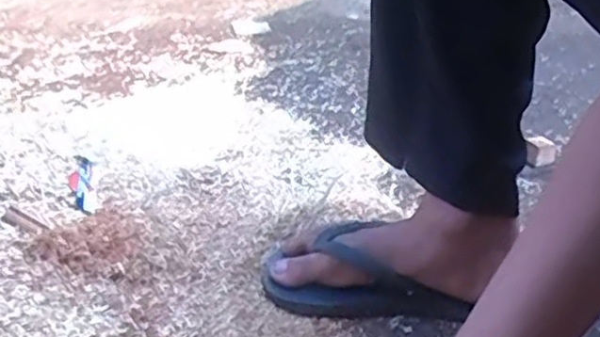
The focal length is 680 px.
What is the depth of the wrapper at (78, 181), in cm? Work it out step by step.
Edge pixels: (81, 156), (78, 210)
Actual size ~ 4.9 cm
Size in pixels = sqrt((81 - 78)**2 + (210 - 156)**2) = 54 px
Distance = focal length * actual size / size in pixels = 680 * 4.9 / 54 = 61.7 cm
